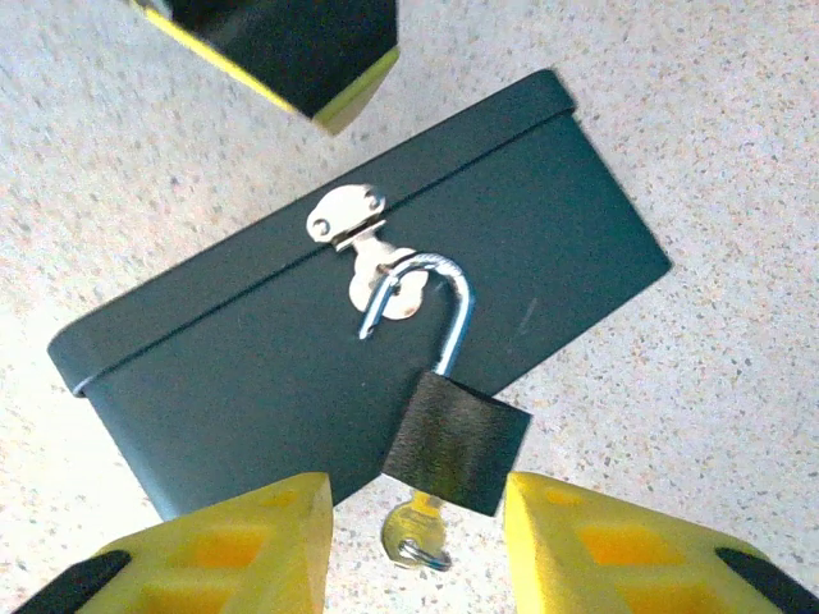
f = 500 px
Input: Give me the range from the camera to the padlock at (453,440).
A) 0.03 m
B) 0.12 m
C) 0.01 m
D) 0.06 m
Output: B
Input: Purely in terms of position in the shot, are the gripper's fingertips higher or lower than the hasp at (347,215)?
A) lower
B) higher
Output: A
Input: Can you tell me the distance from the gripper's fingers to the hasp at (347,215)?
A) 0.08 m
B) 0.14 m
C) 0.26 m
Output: A
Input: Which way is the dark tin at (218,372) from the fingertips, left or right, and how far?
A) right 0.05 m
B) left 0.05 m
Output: B
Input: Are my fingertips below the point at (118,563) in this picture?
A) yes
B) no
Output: B
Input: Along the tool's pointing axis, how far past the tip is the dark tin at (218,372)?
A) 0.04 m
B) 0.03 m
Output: A
